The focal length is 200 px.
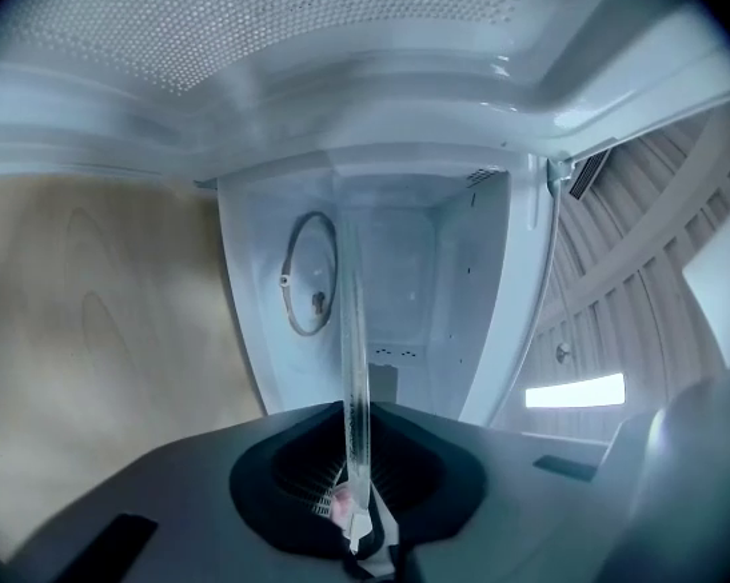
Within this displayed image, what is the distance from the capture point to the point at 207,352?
0.15m

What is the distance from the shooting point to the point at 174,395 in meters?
0.11

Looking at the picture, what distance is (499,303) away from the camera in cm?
12.2

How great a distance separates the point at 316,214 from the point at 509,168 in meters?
0.23

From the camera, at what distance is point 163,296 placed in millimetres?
106

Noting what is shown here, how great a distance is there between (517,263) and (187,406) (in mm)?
269

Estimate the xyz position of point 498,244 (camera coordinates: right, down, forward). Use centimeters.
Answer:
(8.7, -3.1, 11.9)

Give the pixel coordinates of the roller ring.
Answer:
(312, 275)

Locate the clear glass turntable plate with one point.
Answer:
(351,366)

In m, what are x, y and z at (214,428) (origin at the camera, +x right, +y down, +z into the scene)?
(-0.146, 0.134, 0.141)

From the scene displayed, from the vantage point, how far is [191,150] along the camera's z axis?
2.84 inches

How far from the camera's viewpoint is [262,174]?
4.67 inches

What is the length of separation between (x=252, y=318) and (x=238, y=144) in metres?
0.13

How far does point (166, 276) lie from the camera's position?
0.352ft

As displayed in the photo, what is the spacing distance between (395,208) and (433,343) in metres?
0.25

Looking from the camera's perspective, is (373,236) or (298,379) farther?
(373,236)

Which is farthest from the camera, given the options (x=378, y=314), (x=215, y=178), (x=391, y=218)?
(x=378, y=314)

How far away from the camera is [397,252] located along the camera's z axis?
0.36 m

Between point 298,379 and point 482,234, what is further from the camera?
point 298,379
